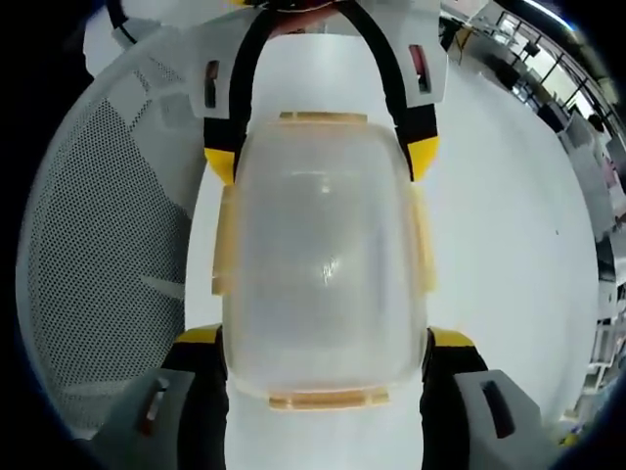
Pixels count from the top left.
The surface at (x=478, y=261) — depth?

18.0 centimetres

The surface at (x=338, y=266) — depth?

12.5 centimetres

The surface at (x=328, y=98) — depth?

23.2 centimetres

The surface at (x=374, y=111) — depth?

22.9 centimetres

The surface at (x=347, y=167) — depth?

14.2 centimetres

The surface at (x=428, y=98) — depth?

7.5 centimetres

